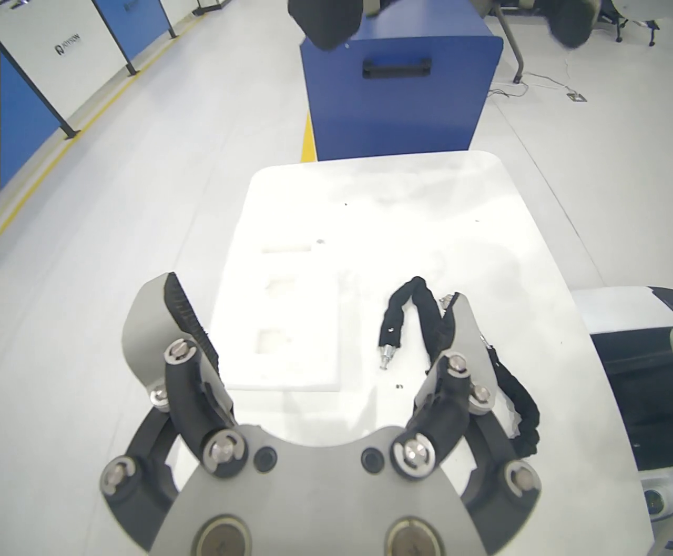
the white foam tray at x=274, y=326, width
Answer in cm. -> ~19.8 cm
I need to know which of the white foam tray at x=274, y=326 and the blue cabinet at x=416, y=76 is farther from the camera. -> the blue cabinet
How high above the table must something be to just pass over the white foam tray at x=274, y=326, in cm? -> ~3.9 cm
